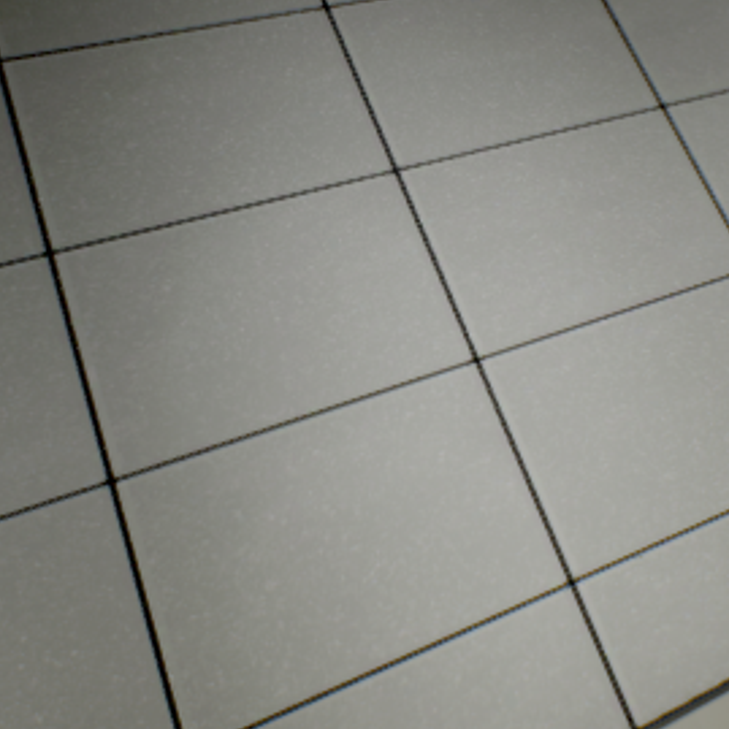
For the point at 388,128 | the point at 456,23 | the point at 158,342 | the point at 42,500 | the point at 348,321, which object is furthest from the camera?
the point at 456,23

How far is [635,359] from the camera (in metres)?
2.07

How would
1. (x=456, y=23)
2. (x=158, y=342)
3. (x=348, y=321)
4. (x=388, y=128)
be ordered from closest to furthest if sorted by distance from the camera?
(x=158, y=342) < (x=348, y=321) < (x=388, y=128) < (x=456, y=23)

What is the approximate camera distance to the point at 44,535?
5.39 ft

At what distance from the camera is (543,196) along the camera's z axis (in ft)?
6.98

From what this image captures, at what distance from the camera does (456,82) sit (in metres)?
2.15

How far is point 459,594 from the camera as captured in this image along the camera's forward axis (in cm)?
182

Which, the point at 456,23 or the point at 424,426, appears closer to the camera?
the point at 424,426

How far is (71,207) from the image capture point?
5.93 feet

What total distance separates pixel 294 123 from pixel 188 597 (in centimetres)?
106

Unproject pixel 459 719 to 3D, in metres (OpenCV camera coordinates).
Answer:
(0.17, 0.64, 1.76)

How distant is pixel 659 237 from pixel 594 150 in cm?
27

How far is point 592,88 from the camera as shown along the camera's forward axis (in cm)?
226

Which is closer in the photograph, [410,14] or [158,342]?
[158,342]

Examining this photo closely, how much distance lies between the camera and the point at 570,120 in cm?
221

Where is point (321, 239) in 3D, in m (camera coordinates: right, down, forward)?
(-0.10, -0.29, 1.94)

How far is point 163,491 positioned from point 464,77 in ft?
4.13

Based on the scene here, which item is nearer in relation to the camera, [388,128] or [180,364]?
[180,364]

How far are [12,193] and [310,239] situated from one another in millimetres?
650

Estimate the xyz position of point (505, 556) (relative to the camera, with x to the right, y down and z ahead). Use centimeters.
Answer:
(28, 37, 187)

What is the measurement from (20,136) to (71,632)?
1.01 m

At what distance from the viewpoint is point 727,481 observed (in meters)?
2.05

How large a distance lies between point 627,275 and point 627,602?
29.1 inches
